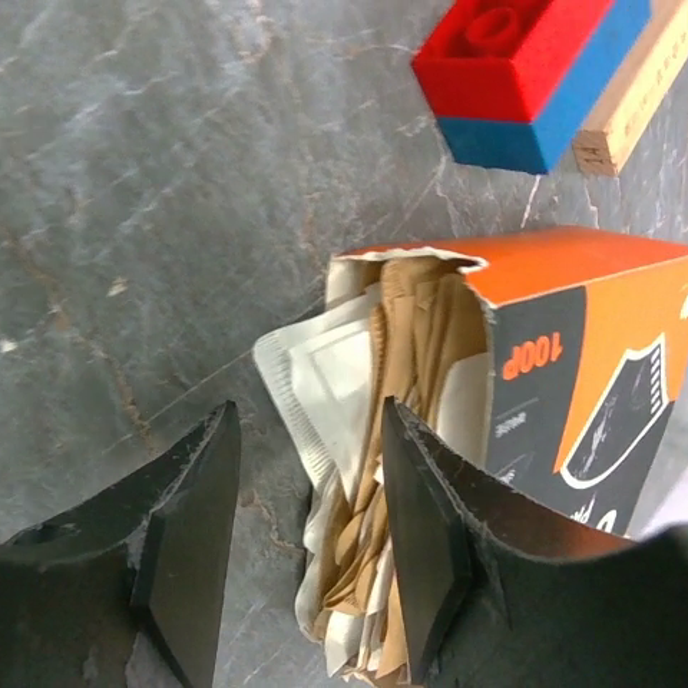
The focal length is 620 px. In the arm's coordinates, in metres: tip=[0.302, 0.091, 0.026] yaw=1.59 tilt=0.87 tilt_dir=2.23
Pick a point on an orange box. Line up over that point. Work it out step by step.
Orange box: pixel (586, 293)
Going straight down, the gripper lands at: (268, 393)
Offset right in the image ≈ 0.063 m
Offset up in the image ≈ 0.025 m
Image right, in the arm's axes = (cos(yaw), sin(yaw)) = (cos(1.59), sin(1.59)) = (-0.019, 1.000)
Image up, in the arm's axes = (-sin(yaw), cos(yaw)) = (-1.000, -0.019)
Move = offset right × image right + offset up × image up = 0.063 × (-0.019, 1.000) + 0.025 × (-1.000, -0.019) = (-0.026, 0.063) m
New position = tip + move = (0.302, 0.091) + (-0.026, 0.063) = (0.276, 0.154) m
Length of the move = √((-0.026)² + 0.063²) = 0.068 m
Lined up already (within 0.02 m)? 0.068 ≥ 0.02, so no
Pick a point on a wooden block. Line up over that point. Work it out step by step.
Wooden block: pixel (629, 101)
Going straight down, the gripper lands at: (268, 393)
Offset right in the image ≈ 0.162 m
Offset up in the image ≈ 0.067 m
Image right, in the arm's axes = (cos(yaw), sin(yaw)) = (cos(1.59), sin(1.59)) = (-0.019, 1.000)
Image up, in the arm's axes = (-sin(yaw), cos(yaw)) = (-1.000, -0.019)
Move = offset right × image right + offset up × image up = 0.162 × (-0.019, 1.000) + 0.067 × (-1.000, -0.019) = (-0.070, 0.161) m
New position = tip + move = (0.302, 0.091) + (-0.070, 0.161) = (0.232, 0.252) m
Length of the move = √((-0.070)² + 0.161²) = 0.176 m
Lined up already (within 0.02 m)? 0.176 ≥ 0.02, so no
